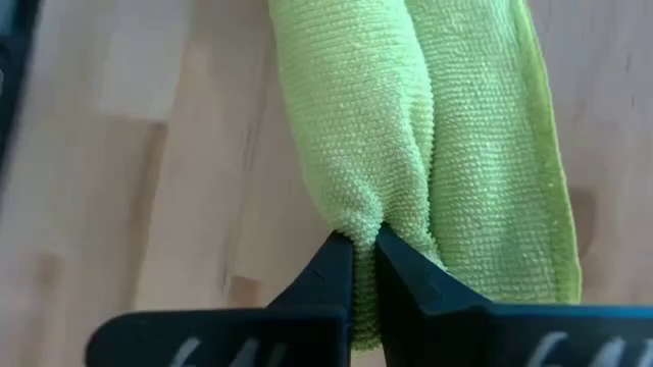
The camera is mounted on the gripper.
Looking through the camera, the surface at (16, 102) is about 13.9 centimeters away.
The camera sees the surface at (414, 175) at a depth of 9.7 centimeters.
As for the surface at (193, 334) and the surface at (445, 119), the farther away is the surface at (445, 119).
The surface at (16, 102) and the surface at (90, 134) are 4.2 centimeters apart.
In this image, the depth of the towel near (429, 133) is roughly 10.0 centimeters.
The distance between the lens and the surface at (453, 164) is 9.8 centimeters.
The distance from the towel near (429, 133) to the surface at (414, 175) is 1.4 centimeters.
